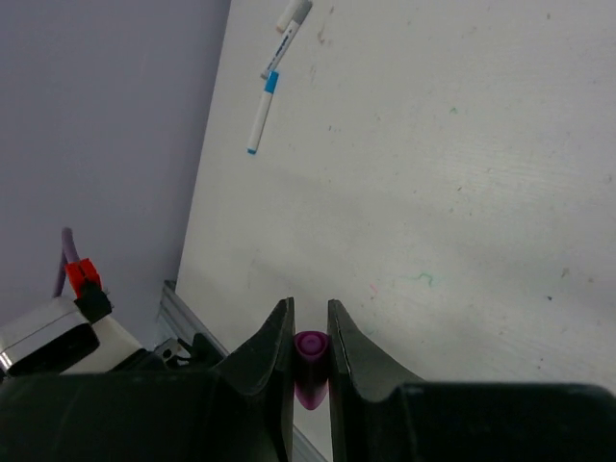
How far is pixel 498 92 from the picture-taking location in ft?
0.967

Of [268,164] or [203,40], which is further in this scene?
[203,40]

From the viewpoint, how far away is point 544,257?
0.855 feet

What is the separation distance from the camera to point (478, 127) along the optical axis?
305mm

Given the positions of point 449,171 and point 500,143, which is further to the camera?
point 449,171

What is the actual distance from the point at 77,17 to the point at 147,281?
476 mm

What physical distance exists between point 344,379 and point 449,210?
275 millimetres

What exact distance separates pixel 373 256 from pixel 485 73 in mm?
186

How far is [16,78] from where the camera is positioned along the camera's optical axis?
22.02 inches

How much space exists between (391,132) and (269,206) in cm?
21.5

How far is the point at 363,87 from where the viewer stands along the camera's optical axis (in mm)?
408

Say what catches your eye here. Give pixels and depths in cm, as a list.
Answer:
- small magenta-purple pen cap (310, 361): 10.8 cm

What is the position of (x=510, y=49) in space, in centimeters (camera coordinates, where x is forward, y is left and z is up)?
(29.0, -15.1, 14.5)

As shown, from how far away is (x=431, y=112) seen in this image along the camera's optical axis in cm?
33.9

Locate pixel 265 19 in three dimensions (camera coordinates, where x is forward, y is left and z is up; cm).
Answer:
(57.8, 7.8, 33.5)

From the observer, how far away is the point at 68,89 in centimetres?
60.2

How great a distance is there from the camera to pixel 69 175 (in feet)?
2.090

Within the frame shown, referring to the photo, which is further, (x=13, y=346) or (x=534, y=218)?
(x=534, y=218)
